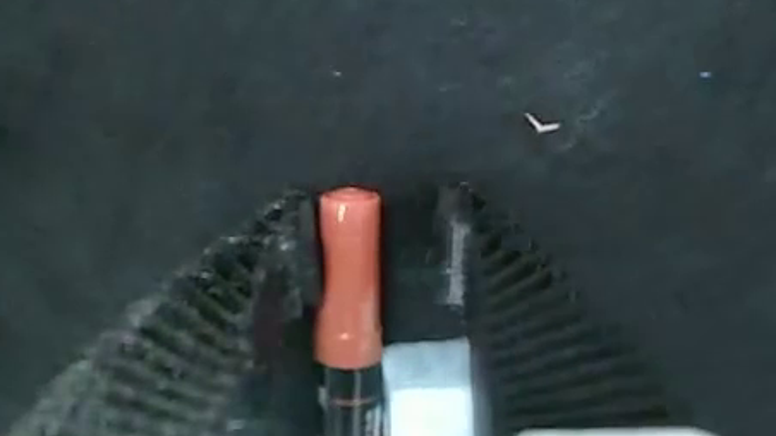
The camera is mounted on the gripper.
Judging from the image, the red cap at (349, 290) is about 0.027 m long.
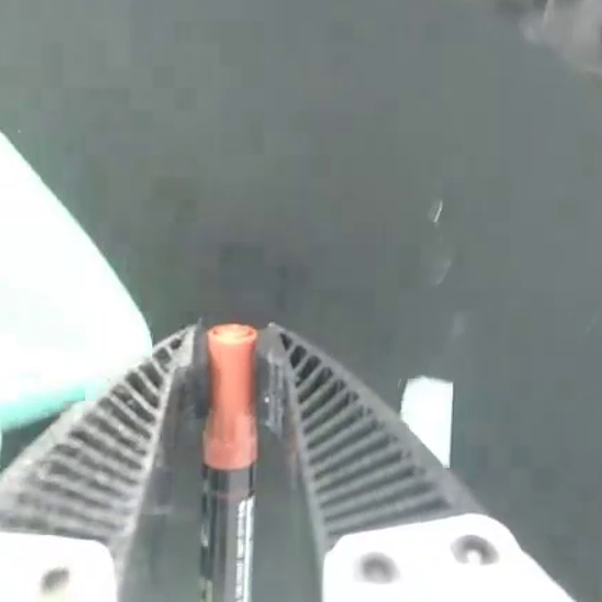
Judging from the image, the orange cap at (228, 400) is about 0.031 m long.
